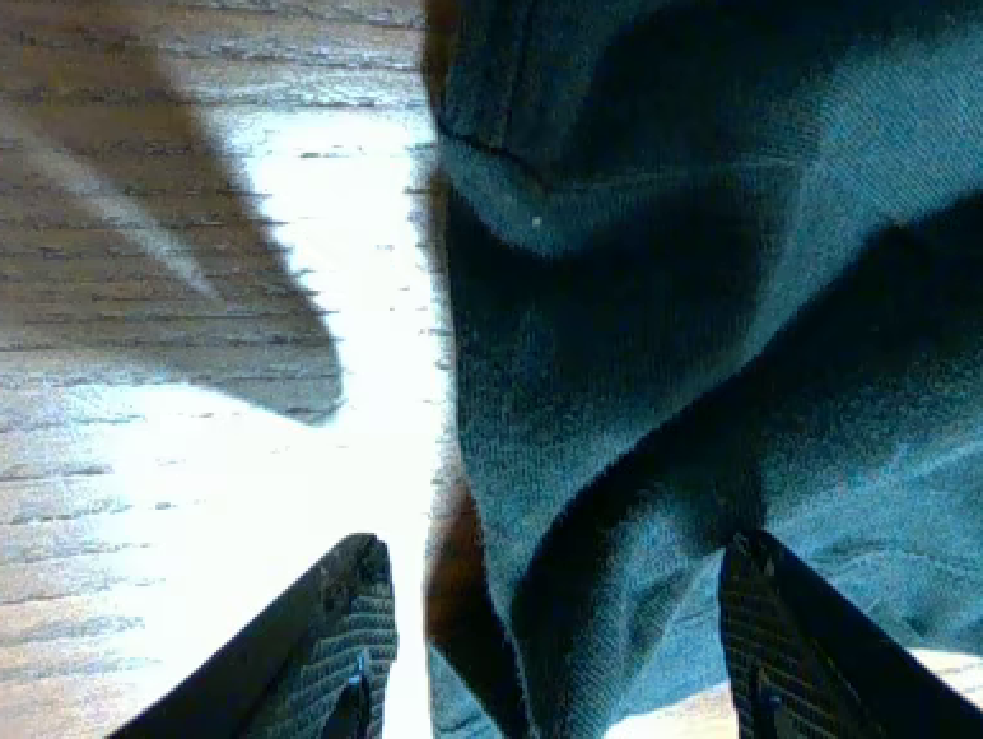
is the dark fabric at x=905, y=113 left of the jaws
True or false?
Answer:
false
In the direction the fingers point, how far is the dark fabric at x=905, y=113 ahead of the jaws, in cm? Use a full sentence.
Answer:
The remaining forward travel before the fingers are even with the dark fabric at x=905, y=113 is 2.4 centimeters.
